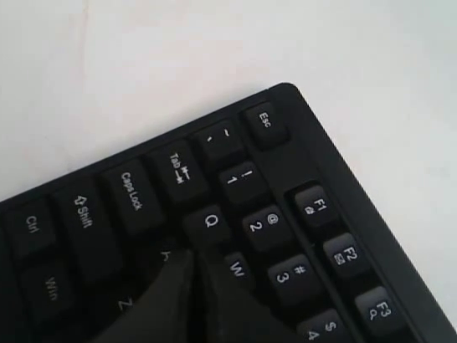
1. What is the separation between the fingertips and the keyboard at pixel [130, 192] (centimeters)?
5.0
